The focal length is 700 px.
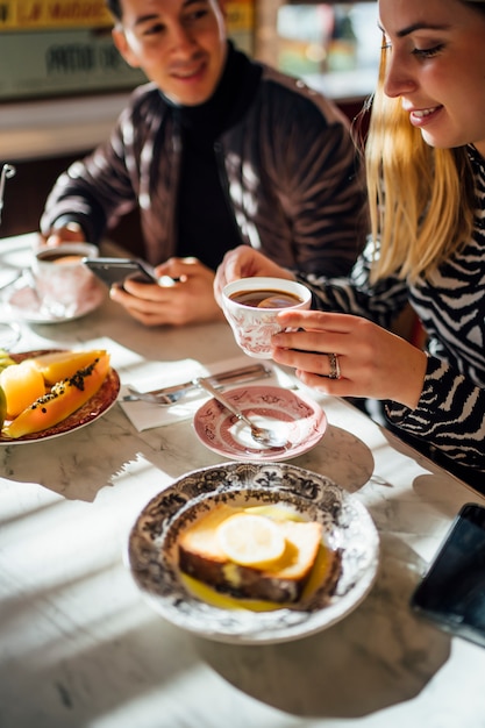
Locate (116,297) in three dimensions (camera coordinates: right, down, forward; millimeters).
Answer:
(-279, -149, 1547)

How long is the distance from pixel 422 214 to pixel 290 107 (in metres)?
0.69

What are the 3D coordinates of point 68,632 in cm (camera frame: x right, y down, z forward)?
(-20, 31, 81)

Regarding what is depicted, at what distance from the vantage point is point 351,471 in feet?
3.51

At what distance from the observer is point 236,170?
6.78 ft

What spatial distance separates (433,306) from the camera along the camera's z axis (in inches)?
56.2

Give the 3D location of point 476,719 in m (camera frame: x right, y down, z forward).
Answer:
(0.23, 0.36, 0.70)

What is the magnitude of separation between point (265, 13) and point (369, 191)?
224 cm

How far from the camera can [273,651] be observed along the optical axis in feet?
2.54

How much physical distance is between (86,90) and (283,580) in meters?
2.86

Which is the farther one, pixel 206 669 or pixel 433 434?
pixel 433 434

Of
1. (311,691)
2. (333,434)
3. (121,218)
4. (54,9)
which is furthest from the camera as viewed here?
(121,218)

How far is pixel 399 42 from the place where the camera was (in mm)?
1134

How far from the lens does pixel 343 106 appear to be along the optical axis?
357cm

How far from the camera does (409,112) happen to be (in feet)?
4.09

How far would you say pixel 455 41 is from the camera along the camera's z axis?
1091mm

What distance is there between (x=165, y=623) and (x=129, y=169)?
1768mm

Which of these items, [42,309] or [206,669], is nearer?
[206,669]

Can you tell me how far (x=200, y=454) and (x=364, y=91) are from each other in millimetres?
3196

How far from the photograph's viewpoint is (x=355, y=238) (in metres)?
1.91

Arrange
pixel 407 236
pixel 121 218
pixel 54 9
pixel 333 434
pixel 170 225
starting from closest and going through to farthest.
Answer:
pixel 333 434
pixel 407 236
pixel 170 225
pixel 54 9
pixel 121 218

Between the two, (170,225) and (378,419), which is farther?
(170,225)

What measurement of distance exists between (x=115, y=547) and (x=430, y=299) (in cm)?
84
